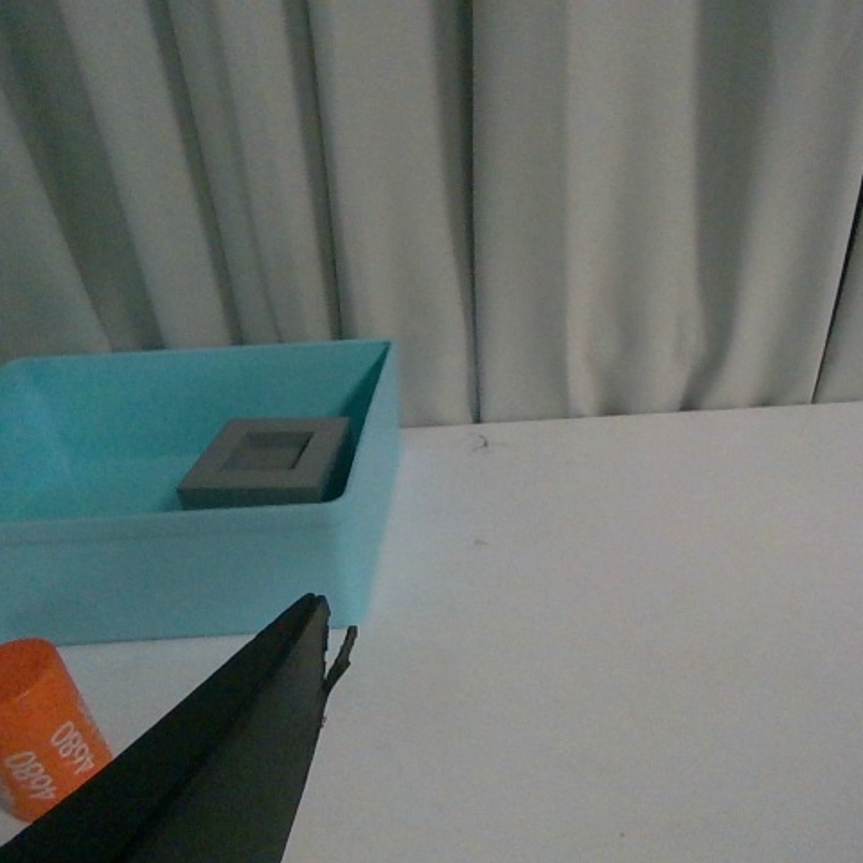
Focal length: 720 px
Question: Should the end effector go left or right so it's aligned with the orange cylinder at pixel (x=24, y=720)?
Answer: I'm going with left.

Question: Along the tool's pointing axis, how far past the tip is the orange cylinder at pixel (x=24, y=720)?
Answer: Around 137 mm to go.

